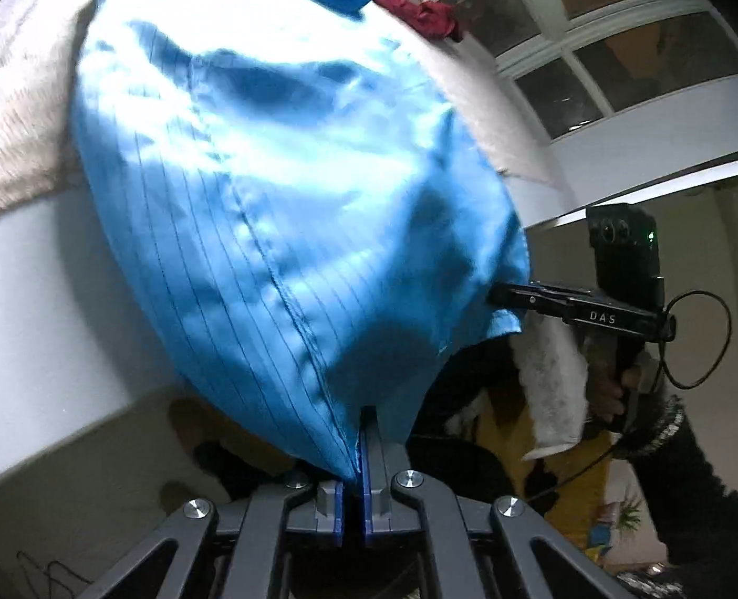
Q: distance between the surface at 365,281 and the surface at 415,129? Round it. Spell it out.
four inches

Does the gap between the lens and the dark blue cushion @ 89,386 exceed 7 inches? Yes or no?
not in this picture

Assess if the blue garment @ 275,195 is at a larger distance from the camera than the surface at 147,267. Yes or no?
yes

